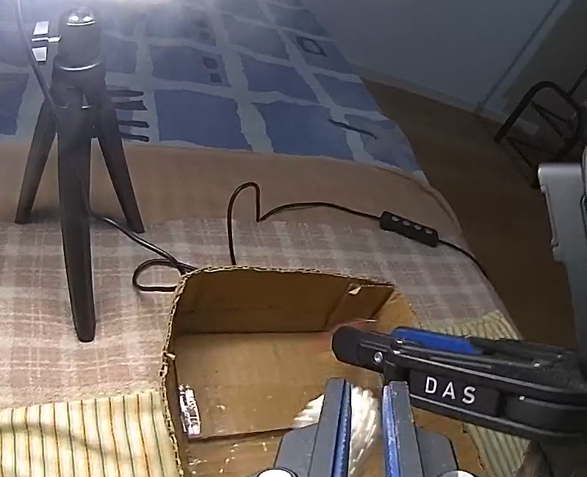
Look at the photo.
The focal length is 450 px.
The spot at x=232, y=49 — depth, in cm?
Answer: The estimated depth of the spot at x=232, y=49 from the camera is 73.3 cm.
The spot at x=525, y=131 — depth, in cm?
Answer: The estimated depth of the spot at x=525, y=131 from the camera is 205.4 cm.
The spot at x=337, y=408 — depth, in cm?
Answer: The estimated depth of the spot at x=337, y=408 from the camera is 10.1 cm.
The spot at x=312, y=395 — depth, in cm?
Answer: The estimated depth of the spot at x=312, y=395 from the camera is 30.3 cm.
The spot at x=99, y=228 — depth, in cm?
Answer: The estimated depth of the spot at x=99, y=228 from the camera is 35.7 cm.
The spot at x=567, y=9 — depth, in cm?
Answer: The estimated depth of the spot at x=567, y=9 from the camera is 161.1 cm.
